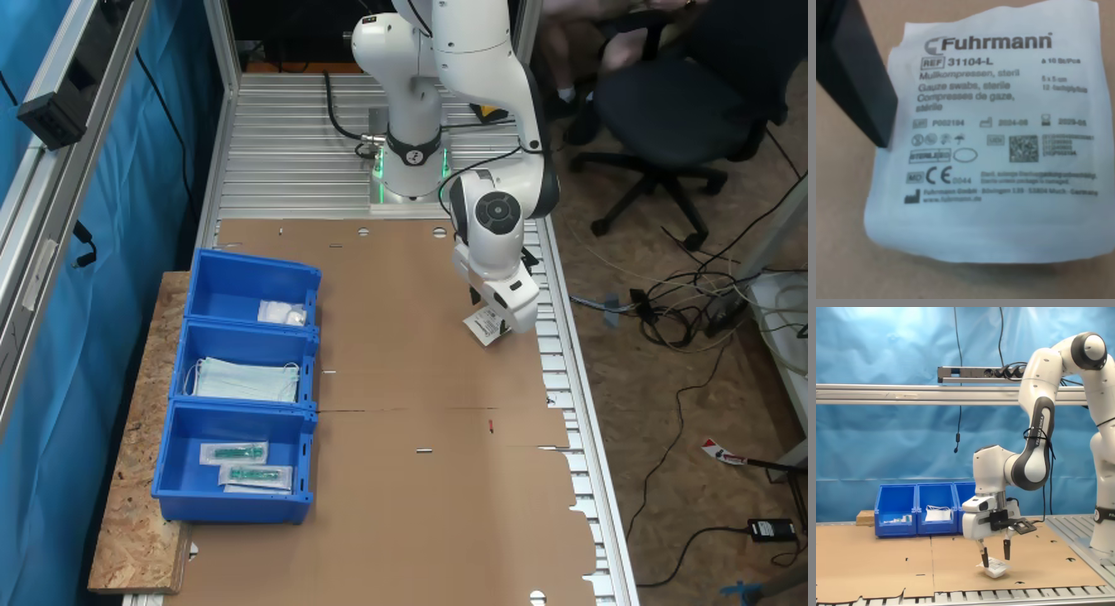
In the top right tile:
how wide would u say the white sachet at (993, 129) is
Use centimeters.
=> Roughly 6.8 centimeters.
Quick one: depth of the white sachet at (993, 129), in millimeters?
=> 117 millimeters from the camera.
